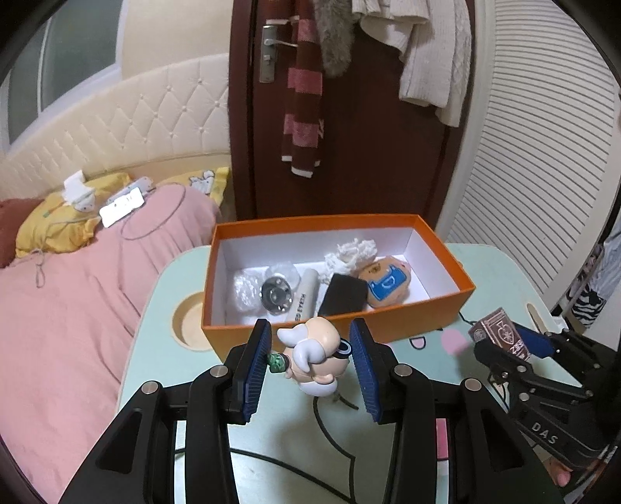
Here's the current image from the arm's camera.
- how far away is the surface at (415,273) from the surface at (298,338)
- Straight line: 0.237 metres.
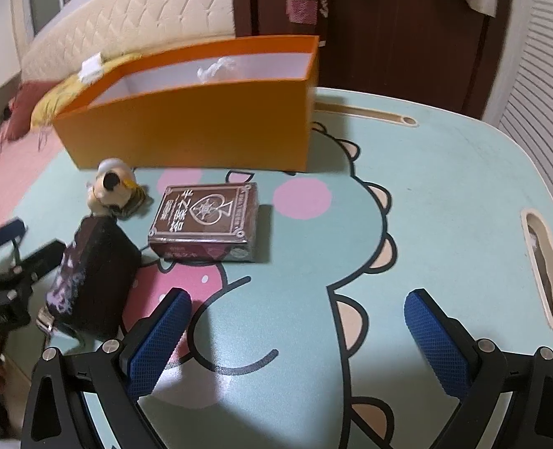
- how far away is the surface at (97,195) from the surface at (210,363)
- Straight line: 0.129 metres.
